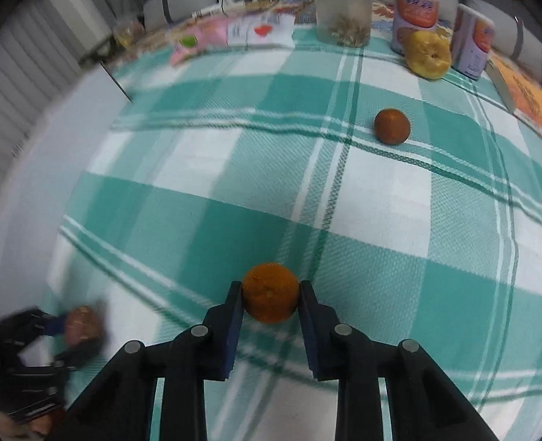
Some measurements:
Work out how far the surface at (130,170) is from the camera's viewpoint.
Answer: Close to 219 millimetres.
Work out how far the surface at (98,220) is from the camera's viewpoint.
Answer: Close to 203 millimetres.
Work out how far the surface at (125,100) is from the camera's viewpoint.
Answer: Close to 287 millimetres.
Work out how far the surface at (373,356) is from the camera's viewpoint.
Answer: Close to 58 millimetres.
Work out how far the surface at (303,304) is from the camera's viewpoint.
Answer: Close to 98 millimetres.
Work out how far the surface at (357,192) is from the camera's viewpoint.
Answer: Close to 154 millimetres.
